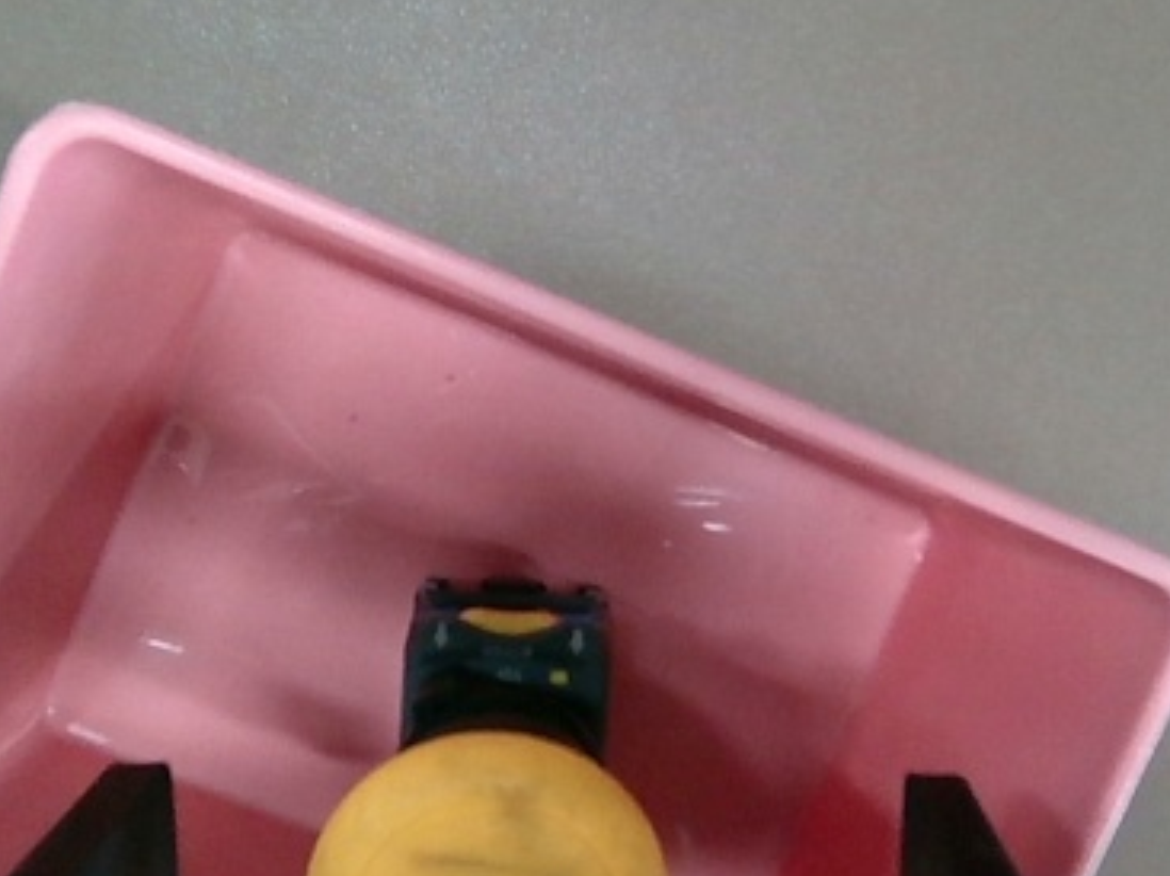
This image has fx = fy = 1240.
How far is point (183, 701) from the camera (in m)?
0.202
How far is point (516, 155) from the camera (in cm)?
20.3
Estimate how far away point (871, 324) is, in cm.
21.0
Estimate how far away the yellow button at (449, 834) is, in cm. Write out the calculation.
True size: about 3.5 cm
Opposite edges: (321, 834), (656, 834)
Size in the image = 656 - 321 = 335 px
Depth = focal length * true size / size in the image = 1240 * 3.5 / 335 = 13.0 cm
